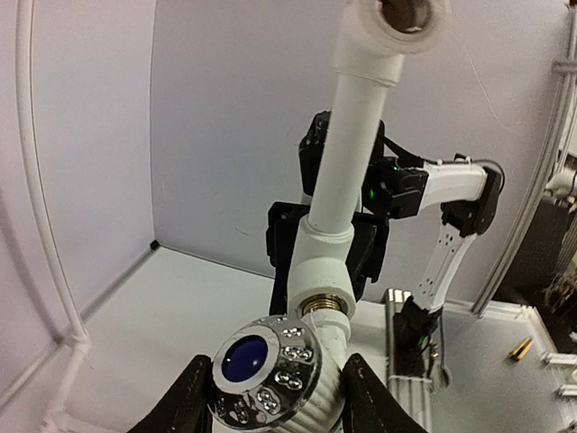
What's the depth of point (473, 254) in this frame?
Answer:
72.6 cm
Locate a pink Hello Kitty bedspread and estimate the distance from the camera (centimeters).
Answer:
not visible
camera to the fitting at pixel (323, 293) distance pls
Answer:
17.6 cm
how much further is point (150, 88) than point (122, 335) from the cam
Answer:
14.6 cm
